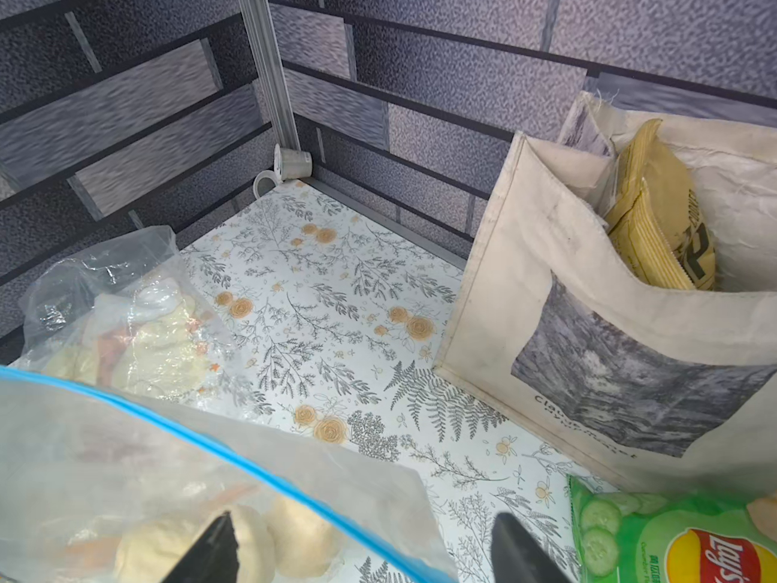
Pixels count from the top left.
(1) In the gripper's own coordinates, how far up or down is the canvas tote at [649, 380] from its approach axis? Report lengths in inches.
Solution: The gripper's vertical error to the canvas tote at [649, 380], expressed in its own frame, is 4.0 inches down.
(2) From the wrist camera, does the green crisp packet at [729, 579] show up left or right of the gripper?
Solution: For the green crisp packet at [729, 579], it's right.
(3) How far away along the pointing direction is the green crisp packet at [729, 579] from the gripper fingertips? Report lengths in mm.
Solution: Close to 118 millimetres.
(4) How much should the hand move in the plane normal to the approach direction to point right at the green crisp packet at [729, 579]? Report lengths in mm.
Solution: Go 267 millimetres to the right and 207 millimetres down.
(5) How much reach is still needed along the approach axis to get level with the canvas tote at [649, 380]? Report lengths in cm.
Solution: Still 20.0 centimetres.
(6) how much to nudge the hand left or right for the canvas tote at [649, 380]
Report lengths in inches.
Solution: Something like 9.0 inches to the right.
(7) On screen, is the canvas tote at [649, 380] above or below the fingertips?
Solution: In the picture, the canvas tote at [649, 380] is above the fingertips.
